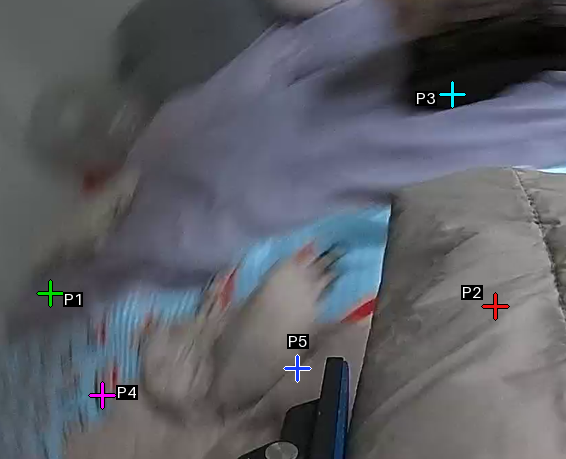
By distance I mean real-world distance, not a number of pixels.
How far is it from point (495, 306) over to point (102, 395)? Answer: About 60.4cm
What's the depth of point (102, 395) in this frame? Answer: About 54.3cm
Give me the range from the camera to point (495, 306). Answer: About 7.8cm
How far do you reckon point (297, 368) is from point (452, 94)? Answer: About 38.3cm
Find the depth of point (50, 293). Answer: About 97.2cm
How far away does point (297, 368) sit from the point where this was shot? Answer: About 30.3cm
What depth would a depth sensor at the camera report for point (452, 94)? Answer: About 47.8cm
